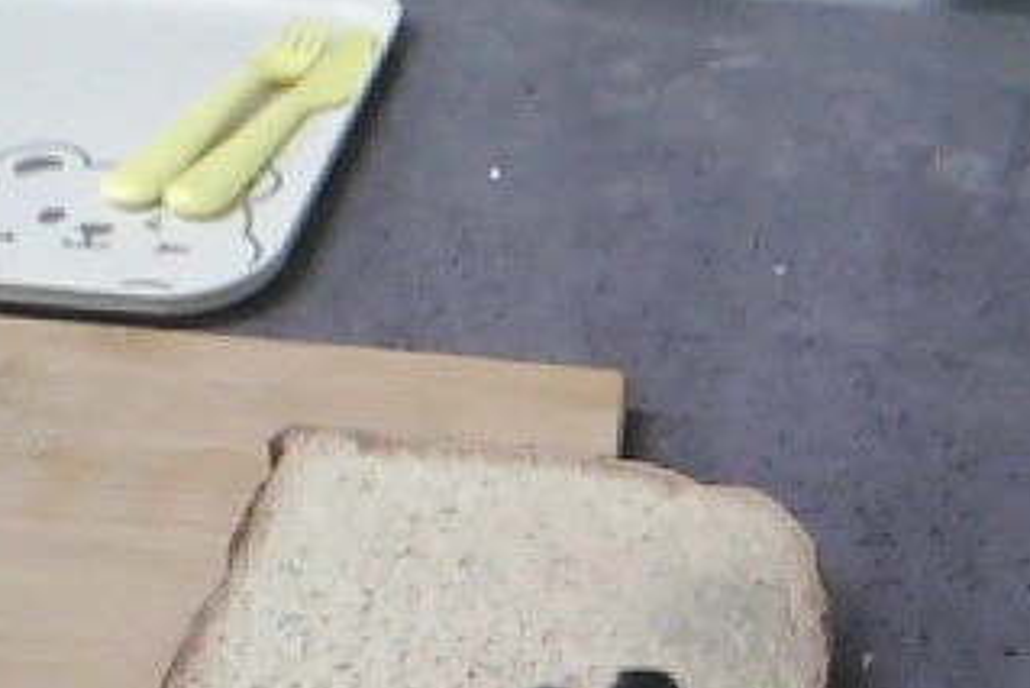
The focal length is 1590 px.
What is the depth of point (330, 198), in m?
0.56
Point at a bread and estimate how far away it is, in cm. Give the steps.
Location: (414, 583)
Edges: (195, 618), (826, 661)
Apparent size = √((826 − 195)² + (661 − 618)²) = 632 px
Real size ≈ 13.6 cm
Depth = focal length × real size / apparent size = 1590 × 13.6 / 632 = 34.2 cm
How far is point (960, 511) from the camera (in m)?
0.43
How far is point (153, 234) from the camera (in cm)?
52.7
